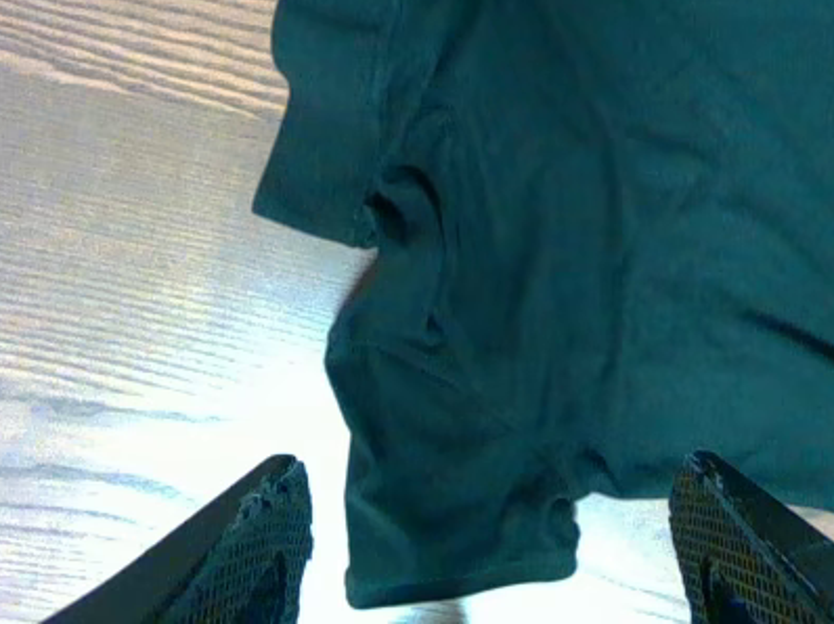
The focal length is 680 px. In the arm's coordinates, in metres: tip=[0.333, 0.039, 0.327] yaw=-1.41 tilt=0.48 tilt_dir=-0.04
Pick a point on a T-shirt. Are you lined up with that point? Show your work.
T-shirt: pixel (723, 139)
Spot straight below the gripper: (433, 309)
Gap right in the image ≈ 0.187 m
Gap up in the image ≈ 0.112 m
Image right, in the arm's axes = (cos(yaw), sin(yaw)) = (cos(-1.41), sin(-1.41)) = (0.160, -0.987)
Image up, in the arm's axes = (-sin(yaw), cos(yaw)) = (0.987, 0.160)
Move = gap right · image right + gap up · image up = 0.187 · (0.160, -0.987) + 0.112 · (0.987, 0.160) = (0.140, -0.167) m
Goal = tip + move = (0.333, 0.039) + (0.140, -0.167) = (0.473, -0.128) m
Length of the move = √(0.140² + (-0.167)²) = 0.218 m
Lined up (within 0.02 m)? 0.218 ≥ 0.02, so no
